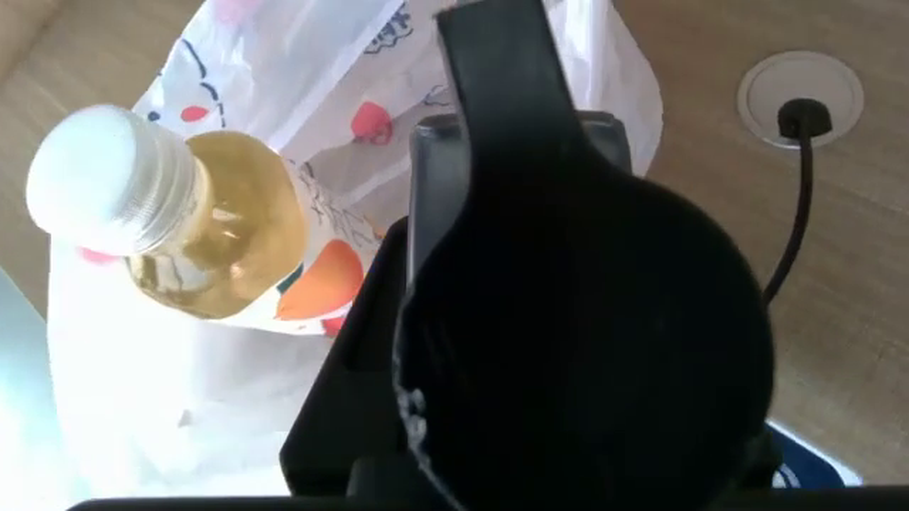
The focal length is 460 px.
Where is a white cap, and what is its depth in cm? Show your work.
Pixel: (111, 172)
Opposite edges: (80, 244), (143, 118)
Span in the image = sqrt((143 - 80)**2 + (244 - 118)**2) = 141 px
Actual span ~ 4.0 cm
Depth = focal length * actual span / span in the image = 460 * 4.0 / 141 = 13.0 cm
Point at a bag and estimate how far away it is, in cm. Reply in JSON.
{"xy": [310, 73], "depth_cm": 20.7}
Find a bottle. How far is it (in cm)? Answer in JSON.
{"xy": [245, 250], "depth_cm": 15.5}
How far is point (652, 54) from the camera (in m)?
0.278
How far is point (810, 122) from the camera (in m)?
0.240
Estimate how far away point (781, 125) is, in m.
0.244
